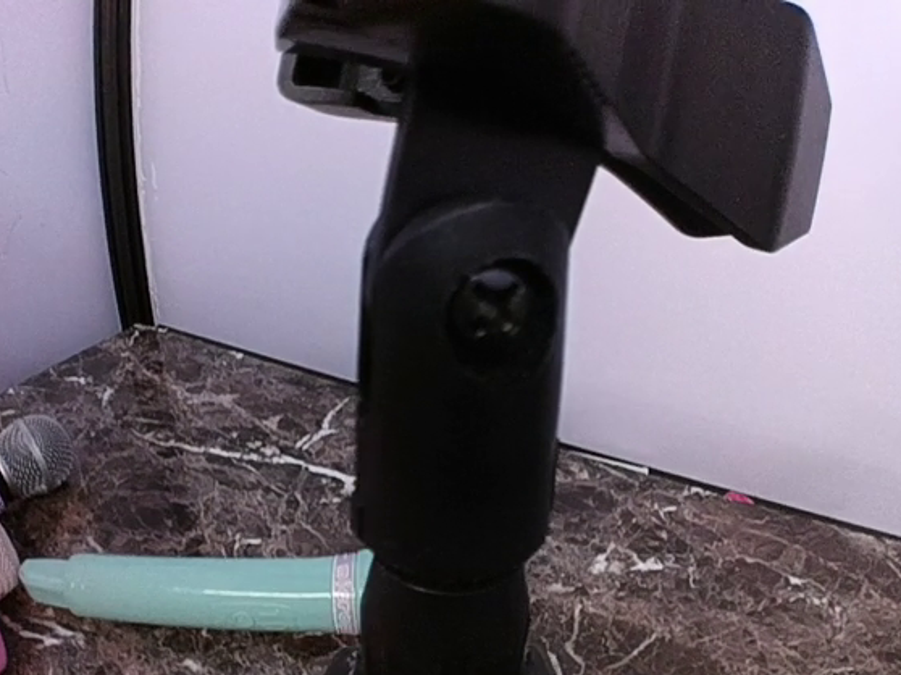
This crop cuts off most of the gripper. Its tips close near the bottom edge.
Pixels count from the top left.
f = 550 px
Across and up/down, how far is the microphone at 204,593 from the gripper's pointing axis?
10.0 cm to the left / 8.4 cm down
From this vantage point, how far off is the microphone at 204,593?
21.3 cm
